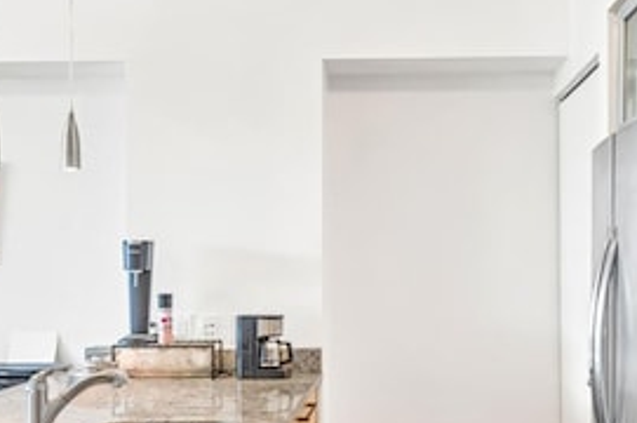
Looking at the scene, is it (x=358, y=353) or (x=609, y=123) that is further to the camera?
(x=358, y=353)

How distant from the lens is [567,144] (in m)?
3.68

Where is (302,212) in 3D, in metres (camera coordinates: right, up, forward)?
(-0.06, -0.01, 3.62)

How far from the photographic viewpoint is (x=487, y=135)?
12.9 ft

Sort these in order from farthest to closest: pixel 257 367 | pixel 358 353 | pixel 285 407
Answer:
pixel 358 353, pixel 257 367, pixel 285 407

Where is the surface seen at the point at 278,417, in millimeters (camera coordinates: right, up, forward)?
(-114, -603, 2505)

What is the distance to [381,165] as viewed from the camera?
13.1ft

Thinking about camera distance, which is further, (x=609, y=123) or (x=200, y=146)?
(x=200, y=146)

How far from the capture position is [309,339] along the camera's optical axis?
360 cm

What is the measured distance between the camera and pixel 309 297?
11.8ft

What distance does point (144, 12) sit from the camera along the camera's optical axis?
3.77 m

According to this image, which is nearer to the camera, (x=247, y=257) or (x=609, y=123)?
(x=609, y=123)

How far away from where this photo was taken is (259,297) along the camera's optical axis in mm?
3615

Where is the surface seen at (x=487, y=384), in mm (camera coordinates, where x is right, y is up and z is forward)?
(779, -794, 3876)

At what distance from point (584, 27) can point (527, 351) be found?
1468mm

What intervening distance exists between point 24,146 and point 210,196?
1.11 meters

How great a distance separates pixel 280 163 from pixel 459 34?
92cm

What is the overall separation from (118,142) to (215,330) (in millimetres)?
1111

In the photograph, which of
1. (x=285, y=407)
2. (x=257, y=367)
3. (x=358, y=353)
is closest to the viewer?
(x=285, y=407)

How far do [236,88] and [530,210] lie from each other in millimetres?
1420

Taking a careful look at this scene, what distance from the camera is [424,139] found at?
3.97 m

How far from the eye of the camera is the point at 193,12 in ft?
12.3

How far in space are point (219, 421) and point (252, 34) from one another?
1862 mm
